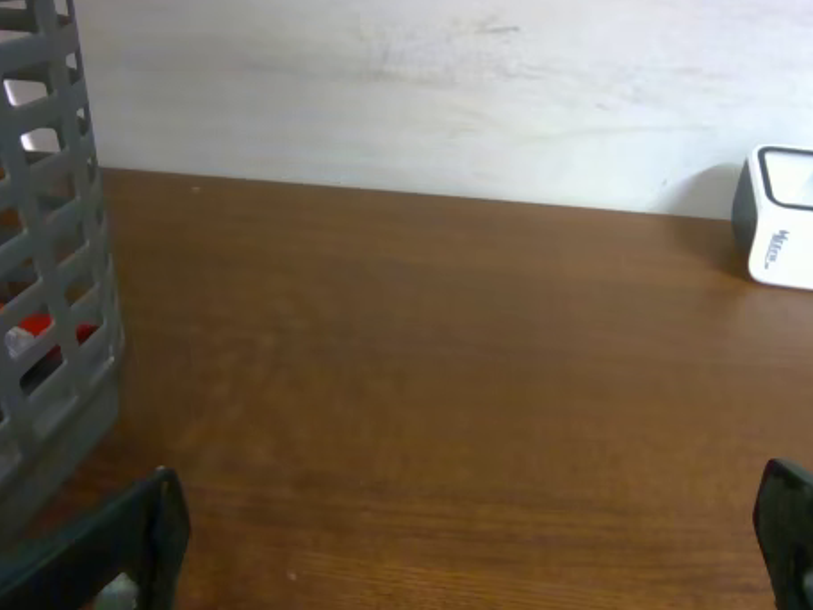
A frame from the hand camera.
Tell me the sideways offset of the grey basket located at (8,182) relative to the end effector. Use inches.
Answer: Left: 6 inches
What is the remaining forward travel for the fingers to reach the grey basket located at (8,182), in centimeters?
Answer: About 13 centimeters
